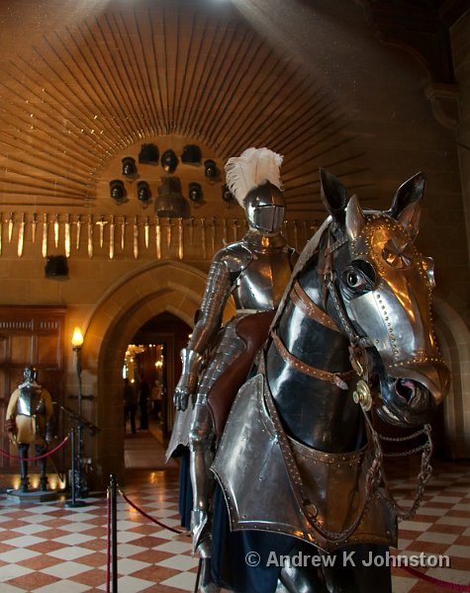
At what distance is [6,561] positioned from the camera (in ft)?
12.2

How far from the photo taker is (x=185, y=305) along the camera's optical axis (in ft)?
25.0

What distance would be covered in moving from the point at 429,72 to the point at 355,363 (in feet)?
28.2

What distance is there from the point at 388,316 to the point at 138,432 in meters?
13.7

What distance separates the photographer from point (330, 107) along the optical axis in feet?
26.8

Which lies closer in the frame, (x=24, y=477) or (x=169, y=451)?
(x=169, y=451)

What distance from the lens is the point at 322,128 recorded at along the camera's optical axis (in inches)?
316

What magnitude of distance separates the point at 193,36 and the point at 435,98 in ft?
12.8

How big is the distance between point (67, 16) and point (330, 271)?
24.6 feet

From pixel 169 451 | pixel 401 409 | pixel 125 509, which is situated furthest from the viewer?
pixel 125 509

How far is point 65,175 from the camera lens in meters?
7.26

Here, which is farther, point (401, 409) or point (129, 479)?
point (129, 479)

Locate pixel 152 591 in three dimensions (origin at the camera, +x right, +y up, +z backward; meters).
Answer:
(-0.47, -1.68, -3.07)

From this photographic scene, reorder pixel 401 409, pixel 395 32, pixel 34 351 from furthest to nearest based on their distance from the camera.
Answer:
pixel 395 32 → pixel 34 351 → pixel 401 409

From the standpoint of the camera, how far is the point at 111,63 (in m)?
7.40

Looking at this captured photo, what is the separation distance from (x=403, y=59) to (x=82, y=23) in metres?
5.02

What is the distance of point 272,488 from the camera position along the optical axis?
63.9 inches

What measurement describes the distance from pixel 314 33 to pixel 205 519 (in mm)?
8184

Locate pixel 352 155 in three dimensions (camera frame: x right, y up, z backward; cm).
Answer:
(178, 213, -816)

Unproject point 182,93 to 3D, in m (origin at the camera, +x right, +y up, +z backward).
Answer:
(-0.74, 2.85, -7.57)

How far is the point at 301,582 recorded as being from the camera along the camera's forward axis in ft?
5.47

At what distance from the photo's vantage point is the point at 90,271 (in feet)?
23.5

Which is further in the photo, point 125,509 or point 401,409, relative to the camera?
point 125,509
